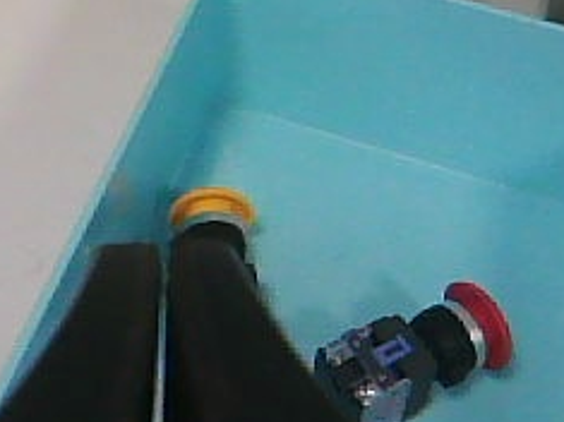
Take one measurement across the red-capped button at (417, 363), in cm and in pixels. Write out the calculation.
True span: about 3.6 cm
Edge pixels: (393, 314), (433, 395)
Span in pixels = sqrt((433 - 393)^2 + (395 - 314)^2) = 90 px
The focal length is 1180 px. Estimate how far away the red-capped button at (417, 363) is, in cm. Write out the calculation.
Distance = focal length * true span / span in pixels = 1180 * 3.6 / 90 = 47.2 cm
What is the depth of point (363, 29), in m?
0.584
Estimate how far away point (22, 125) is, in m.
0.610
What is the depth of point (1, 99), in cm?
62.3
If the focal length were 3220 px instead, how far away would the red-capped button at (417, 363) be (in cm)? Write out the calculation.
Distance = focal length * true span / span in pixels = 3220 * 3.6 / 90 = 128.8 cm
